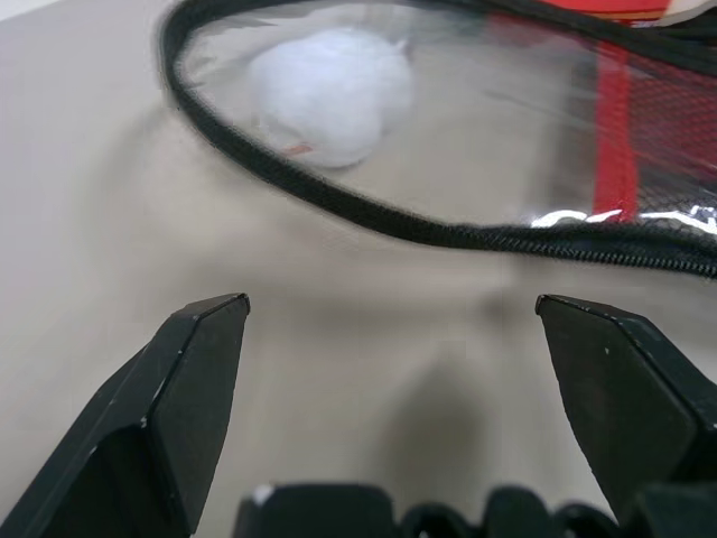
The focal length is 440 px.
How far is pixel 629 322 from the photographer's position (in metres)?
0.07

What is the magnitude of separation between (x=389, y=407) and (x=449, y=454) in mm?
17

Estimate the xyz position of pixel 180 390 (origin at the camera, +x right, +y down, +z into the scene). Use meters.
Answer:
(-0.026, 0.018, 0.065)

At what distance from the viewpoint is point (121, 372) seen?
0.07 metres

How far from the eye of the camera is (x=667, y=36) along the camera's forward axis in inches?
7.42

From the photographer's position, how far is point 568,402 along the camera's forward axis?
0.283ft

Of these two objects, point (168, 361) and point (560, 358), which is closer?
point (168, 361)

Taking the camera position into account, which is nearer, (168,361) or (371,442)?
(168,361)

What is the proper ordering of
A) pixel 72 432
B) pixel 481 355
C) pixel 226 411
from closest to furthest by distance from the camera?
pixel 72 432
pixel 226 411
pixel 481 355

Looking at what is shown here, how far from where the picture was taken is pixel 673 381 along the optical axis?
0.06 metres

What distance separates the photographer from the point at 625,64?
18.9 centimetres

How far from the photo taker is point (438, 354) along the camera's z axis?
113 mm

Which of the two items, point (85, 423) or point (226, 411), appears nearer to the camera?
point (85, 423)

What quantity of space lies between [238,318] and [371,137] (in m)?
0.09

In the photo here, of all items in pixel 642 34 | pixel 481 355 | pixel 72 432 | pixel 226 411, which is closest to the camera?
pixel 72 432

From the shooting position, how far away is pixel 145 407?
0.06 meters

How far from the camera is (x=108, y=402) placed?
6.0cm

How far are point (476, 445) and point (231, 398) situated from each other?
0.05m

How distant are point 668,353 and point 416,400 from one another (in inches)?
2.18

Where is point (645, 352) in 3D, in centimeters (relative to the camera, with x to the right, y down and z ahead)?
(4.4, 1.2, 6.7)

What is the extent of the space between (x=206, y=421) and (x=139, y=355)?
16 mm

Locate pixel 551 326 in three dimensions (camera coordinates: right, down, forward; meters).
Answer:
(0.041, 0.012, 0.094)
